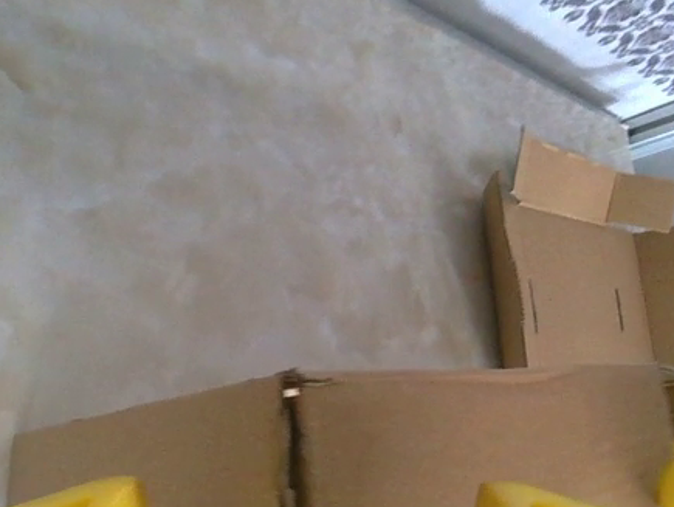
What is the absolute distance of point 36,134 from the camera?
0.225 m

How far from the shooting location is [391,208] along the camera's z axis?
0.359m

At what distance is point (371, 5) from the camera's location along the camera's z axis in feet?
1.268

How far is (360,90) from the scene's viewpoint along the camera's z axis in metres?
0.362

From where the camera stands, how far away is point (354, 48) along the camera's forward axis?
367mm

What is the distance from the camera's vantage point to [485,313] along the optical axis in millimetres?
402

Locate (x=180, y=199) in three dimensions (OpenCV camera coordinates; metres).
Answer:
(-0.068, -0.023, 0.263)

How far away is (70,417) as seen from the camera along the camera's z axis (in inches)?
8.30

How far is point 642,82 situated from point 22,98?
585 millimetres

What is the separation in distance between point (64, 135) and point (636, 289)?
1.694 feet

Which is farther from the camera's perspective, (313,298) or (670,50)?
(670,50)

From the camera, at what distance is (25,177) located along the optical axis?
0.219 meters

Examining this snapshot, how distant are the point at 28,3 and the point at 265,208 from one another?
5.07 inches

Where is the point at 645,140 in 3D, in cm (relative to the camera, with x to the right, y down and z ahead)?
(33.7, -12.3, 68.9)

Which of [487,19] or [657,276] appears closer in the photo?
[487,19]

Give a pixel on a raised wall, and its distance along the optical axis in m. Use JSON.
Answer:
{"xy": [440, 486], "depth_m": 0.120}

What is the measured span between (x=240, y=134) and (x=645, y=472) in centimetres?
21.6

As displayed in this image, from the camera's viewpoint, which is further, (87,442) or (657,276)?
(657,276)
